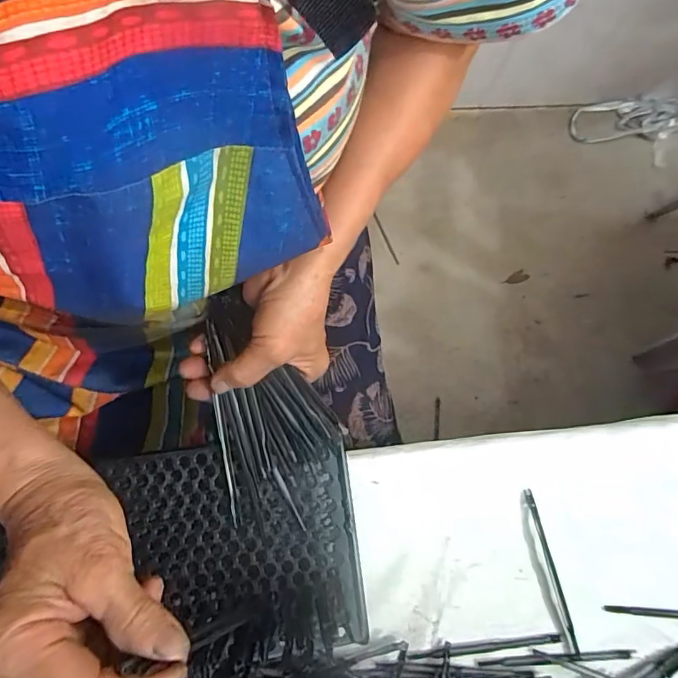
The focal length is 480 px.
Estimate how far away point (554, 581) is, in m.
0.41
